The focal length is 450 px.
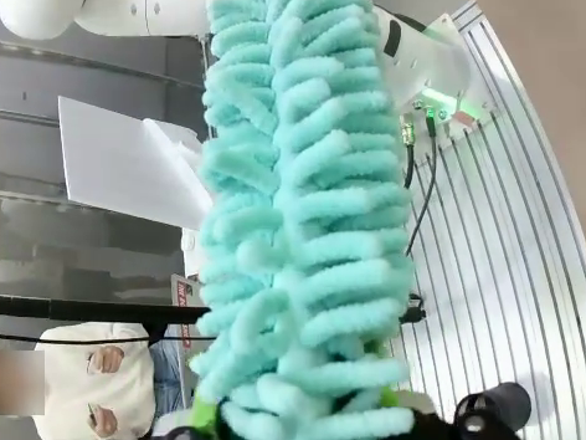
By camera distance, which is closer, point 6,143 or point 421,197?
point 421,197

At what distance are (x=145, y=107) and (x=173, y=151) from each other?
273.9cm

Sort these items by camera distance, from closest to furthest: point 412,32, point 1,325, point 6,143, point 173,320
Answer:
point 173,320, point 412,32, point 1,325, point 6,143

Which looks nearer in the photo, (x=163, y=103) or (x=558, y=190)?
(x=558, y=190)

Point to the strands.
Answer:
[304,241]

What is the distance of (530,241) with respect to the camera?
1.991 feet

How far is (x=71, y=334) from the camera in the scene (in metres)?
1.37

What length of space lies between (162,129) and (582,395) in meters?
0.98

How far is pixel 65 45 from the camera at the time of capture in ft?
10.16

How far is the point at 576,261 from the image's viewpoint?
54.1 centimetres

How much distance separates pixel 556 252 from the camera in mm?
569

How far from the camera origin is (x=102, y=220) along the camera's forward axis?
9.188ft

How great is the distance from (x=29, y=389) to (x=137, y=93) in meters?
2.77

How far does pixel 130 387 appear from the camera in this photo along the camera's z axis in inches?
55.49

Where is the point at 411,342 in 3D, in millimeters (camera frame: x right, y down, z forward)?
(214, 218, 763)

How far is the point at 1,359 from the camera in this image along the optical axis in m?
1.14

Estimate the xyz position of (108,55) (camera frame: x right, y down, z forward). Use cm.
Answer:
(-150.9, -137.2, 330.4)

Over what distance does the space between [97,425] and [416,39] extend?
56.03 inches
